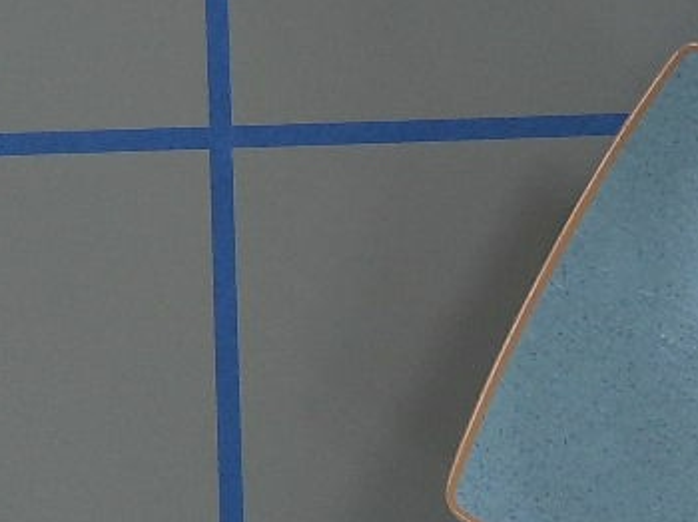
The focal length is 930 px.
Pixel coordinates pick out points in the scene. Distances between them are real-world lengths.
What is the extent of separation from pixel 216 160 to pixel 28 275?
0.314ft

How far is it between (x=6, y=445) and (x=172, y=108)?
162mm

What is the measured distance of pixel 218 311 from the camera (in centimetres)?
41.1

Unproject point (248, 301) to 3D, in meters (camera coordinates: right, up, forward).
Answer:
(-0.044, -0.018, 0.412)

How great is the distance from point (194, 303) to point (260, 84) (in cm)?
10.3

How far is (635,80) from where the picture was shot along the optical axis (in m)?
0.42

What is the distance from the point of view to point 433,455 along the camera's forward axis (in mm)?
412

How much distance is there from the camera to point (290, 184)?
0.41m

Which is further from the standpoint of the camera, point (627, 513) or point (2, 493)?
point (2, 493)

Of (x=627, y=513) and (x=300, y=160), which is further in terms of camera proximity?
(x=300, y=160)

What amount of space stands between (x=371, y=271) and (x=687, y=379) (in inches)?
5.46

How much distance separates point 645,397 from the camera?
1.209 ft

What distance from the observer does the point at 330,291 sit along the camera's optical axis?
0.41m

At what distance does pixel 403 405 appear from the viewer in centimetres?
41.3

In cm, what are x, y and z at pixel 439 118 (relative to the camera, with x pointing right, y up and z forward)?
(4.1, 6.5, 41.9)

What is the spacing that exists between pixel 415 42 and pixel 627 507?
217 mm

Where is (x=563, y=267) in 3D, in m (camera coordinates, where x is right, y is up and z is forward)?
(0.083, -0.003, 0.356)

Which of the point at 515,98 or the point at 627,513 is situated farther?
the point at 515,98

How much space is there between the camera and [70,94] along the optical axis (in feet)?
1.35

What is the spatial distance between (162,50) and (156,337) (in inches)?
5.05

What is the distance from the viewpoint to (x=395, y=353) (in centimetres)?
41.4
